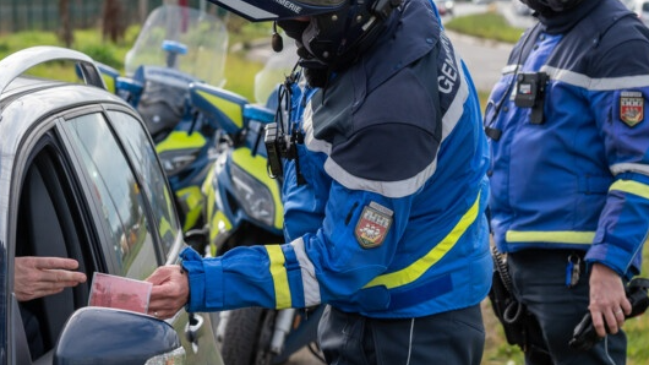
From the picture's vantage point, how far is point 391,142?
2.84 metres

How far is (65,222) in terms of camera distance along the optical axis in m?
2.98

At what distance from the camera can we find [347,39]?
2963 mm

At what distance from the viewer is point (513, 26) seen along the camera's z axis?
56394mm

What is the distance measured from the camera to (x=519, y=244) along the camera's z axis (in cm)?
415

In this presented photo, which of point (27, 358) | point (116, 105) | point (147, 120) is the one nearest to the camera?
point (27, 358)

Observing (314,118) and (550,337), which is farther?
(550,337)

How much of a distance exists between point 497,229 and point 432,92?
4.50ft

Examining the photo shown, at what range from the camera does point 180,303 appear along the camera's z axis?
9.25 feet

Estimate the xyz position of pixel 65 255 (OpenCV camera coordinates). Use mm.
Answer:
(-597, 168, 3003)

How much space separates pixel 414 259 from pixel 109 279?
2.54 feet

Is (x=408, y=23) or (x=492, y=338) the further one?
(x=492, y=338)

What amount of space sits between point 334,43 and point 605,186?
4.61 ft

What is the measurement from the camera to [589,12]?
411cm

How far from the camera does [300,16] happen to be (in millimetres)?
2912

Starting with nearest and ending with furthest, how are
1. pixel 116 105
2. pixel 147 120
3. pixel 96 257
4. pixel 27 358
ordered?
1. pixel 27 358
2. pixel 96 257
3. pixel 116 105
4. pixel 147 120

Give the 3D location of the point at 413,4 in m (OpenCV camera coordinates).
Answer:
(0.21, -0.43, 3.14)

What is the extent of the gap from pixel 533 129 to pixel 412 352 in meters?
1.23

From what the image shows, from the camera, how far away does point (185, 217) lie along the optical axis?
6643 millimetres

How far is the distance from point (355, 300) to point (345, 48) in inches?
23.3

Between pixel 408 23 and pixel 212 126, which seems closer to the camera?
pixel 408 23

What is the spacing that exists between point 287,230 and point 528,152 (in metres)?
1.17

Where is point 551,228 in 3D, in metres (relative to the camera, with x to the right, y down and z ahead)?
(0.70, 0.14, 4.07)
